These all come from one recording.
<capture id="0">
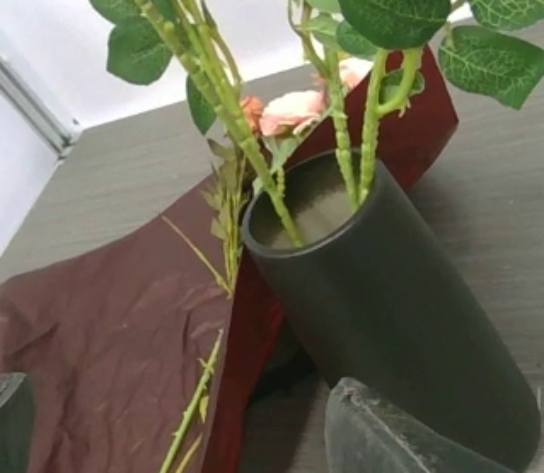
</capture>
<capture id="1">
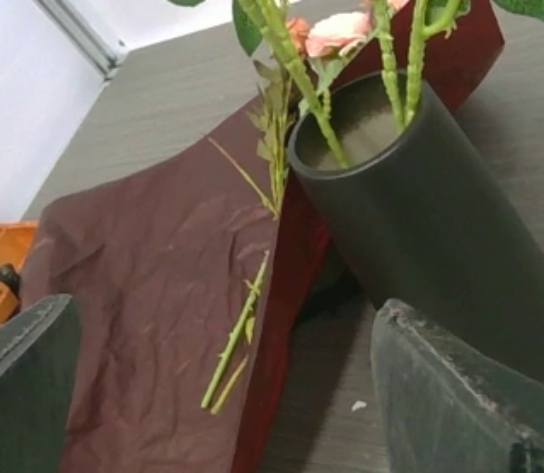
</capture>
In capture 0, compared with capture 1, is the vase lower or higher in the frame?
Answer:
lower
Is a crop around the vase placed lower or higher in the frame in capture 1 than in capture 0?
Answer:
higher
